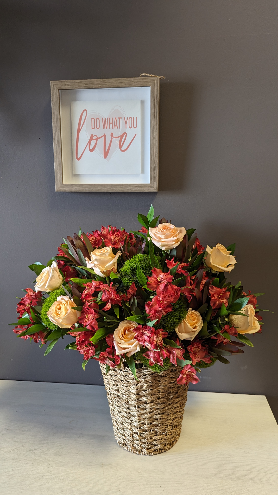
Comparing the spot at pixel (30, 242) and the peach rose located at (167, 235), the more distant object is the spot at pixel (30, 242).
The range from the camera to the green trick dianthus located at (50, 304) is 857 mm.
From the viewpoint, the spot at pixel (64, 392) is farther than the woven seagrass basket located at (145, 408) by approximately 262 mm.
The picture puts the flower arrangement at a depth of 790 mm.
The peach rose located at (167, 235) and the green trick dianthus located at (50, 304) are 288 mm apart.
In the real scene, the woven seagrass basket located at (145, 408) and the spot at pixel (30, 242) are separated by 549 mm, point to point.
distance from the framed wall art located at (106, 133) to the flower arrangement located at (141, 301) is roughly 476 mm
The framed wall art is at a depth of 1041 mm.
